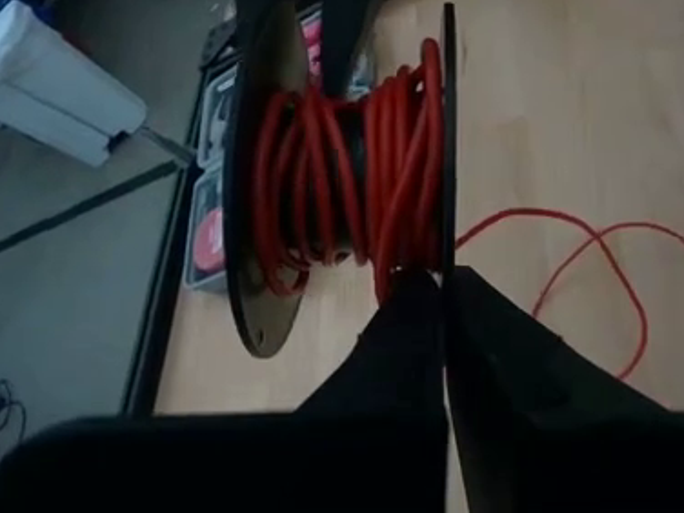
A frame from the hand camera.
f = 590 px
**Question:** tool tip to the spool at 344,186, distance please
Use cm.
**Answer:** 2.9 centimetres

